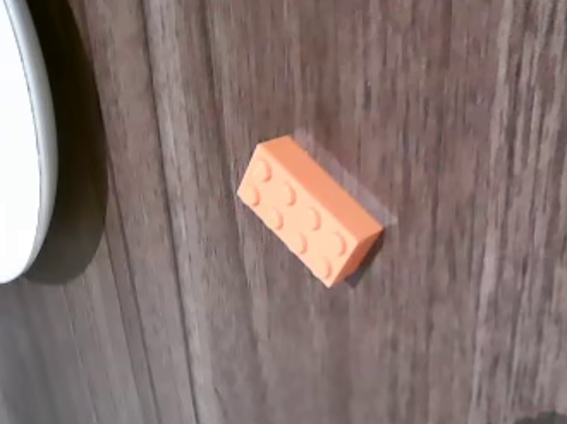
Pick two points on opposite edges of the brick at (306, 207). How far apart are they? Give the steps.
True span ≈ 2.0 cm
Opposite edges: (278, 236), (335, 179)
Apparent span = √((335 − 278)² + (236 − 179)²) = 81 px
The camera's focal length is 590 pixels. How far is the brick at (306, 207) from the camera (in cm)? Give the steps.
Depth = focal length × true span / apparent span = 590 × 2.0 / 81 = 14.6 cm
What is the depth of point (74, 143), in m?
0.212
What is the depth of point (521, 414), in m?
0.135
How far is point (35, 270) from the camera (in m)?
0.271
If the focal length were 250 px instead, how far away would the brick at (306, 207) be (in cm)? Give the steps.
Depth = focal length × true span / apparent span = 250 × 2.0 / 81 = 6.2 cm
